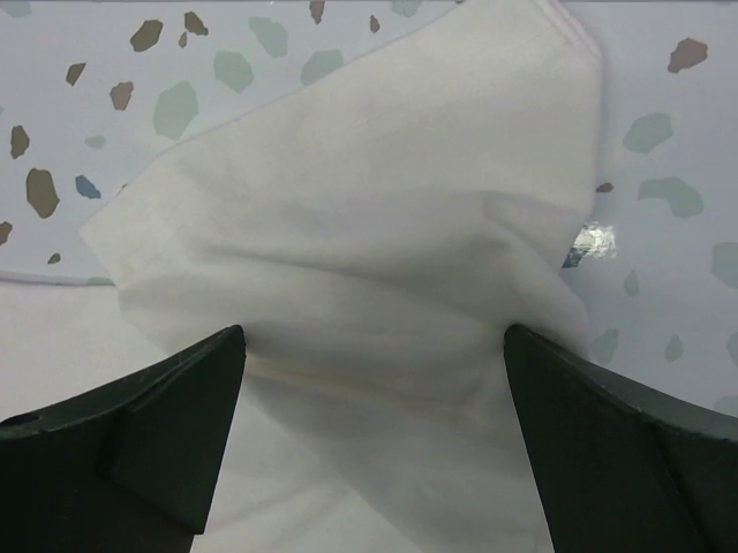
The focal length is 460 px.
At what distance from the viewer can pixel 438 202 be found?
0.471ft

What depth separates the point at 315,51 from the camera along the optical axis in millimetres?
149

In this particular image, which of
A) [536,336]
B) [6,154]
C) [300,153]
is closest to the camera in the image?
[536,336]

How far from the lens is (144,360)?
0.585 feet

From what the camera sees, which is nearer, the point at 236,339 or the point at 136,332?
the point at 236,339

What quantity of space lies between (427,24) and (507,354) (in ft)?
0.35

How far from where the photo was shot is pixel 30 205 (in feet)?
0.58

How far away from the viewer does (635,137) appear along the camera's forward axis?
13.6 centimetres

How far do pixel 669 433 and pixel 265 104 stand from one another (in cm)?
14.7

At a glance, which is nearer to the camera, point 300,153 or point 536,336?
point 536,336

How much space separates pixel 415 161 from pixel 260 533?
0.16m

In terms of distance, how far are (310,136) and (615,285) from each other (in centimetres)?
11.0

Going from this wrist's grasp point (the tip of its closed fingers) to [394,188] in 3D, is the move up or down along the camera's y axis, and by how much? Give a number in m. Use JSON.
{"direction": "up", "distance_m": 0.049}

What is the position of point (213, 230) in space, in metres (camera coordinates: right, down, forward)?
(-0.057, -0.018, 0.157)

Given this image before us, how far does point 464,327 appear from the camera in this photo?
0.491 ft

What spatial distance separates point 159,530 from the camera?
9.2 cm

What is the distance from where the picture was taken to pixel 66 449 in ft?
0.21

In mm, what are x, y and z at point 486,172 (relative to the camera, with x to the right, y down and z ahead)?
(34, -35, 142)

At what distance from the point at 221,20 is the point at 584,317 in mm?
157

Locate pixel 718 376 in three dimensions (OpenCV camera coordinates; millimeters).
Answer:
(108, 29, 143)

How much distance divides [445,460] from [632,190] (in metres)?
0.11

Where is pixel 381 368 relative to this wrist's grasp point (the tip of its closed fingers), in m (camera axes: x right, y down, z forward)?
(0.002, 0.011, 0.006)

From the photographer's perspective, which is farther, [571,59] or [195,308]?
[195,308]

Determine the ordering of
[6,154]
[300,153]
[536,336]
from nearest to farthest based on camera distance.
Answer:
[536,336], [300,153], [6,154]

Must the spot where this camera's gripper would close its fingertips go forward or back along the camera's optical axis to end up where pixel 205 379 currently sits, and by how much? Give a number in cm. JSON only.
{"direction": "back", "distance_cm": 3.3}

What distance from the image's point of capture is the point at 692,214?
13.7 cm

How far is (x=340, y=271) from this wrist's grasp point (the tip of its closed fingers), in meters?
0.03
